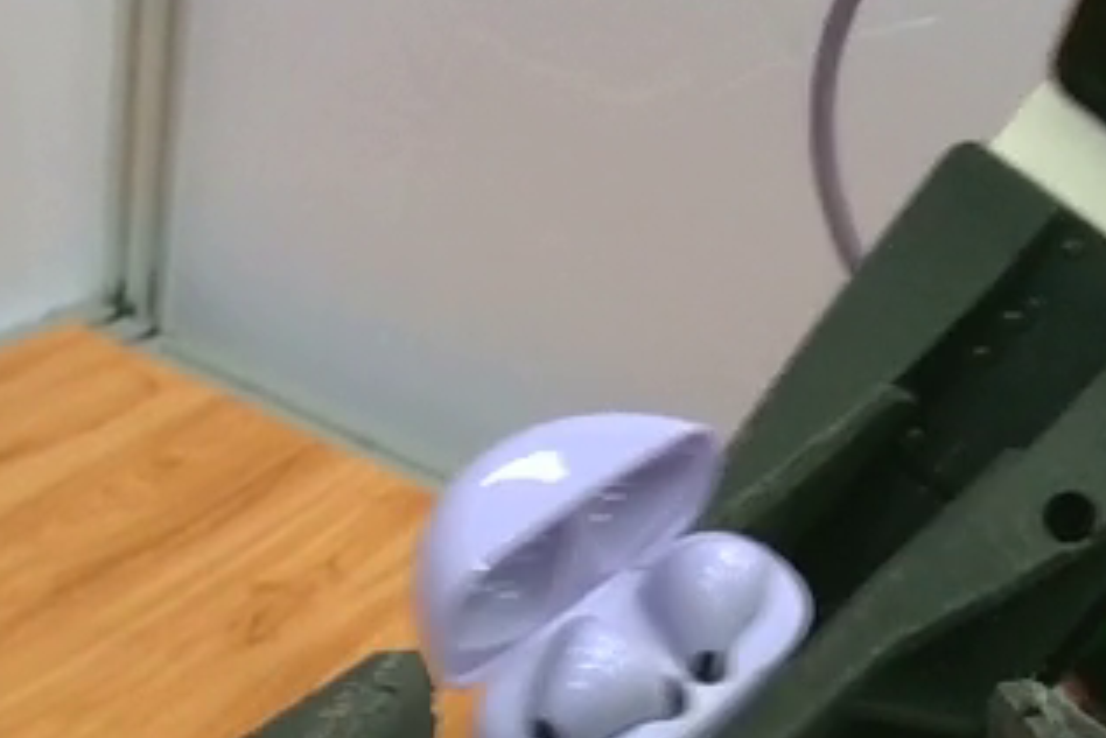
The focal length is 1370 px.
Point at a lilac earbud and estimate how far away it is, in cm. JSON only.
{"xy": [708, 582], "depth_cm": 16.2}
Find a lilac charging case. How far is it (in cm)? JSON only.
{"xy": [554, 529], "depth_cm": 15.5}
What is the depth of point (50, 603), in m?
0.644
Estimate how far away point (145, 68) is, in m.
0.863
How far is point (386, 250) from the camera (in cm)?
87.3
